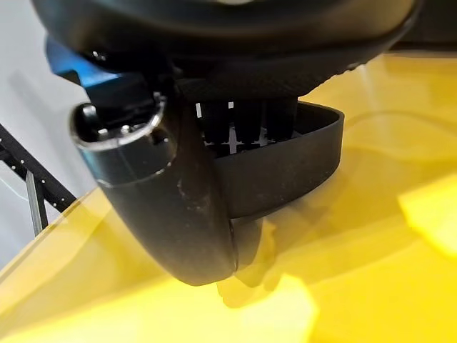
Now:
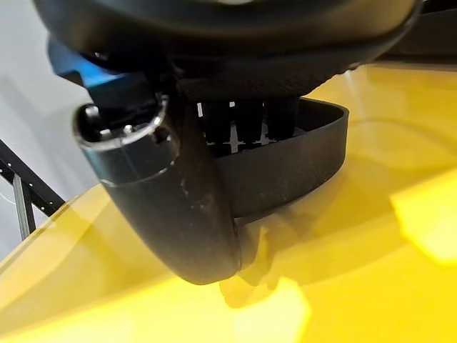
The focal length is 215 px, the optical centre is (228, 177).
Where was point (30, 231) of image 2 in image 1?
[43, 227]
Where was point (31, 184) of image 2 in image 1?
[43, 181]
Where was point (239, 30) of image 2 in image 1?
on the gripper
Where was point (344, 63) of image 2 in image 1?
on the gripper
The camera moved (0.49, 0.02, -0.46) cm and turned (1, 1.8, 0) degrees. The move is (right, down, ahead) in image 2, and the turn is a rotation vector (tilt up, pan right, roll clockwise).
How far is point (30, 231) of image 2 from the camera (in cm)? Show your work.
In image 1: (43, 227)
Lens distortion: small
With the camera's turn undone = (43, 227) rotated by (-1, -1.8, 0) degrees = (30, 232)
Parallax in y = 232 - 231 = 1 px, too small to triangulate
Estimated depth ≈ 49.2 cm
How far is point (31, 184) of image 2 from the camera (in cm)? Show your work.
In image 1: (43, 181)
Lens distortion: small
With the camera's turn undone = (43, 181) rotated by (-1, -1.8, 0) degrees = (31, 185)
Parallax in y = 185 - 184 = 1 px, too small to triangulate
Estimated depth ≈ 50.5 cm
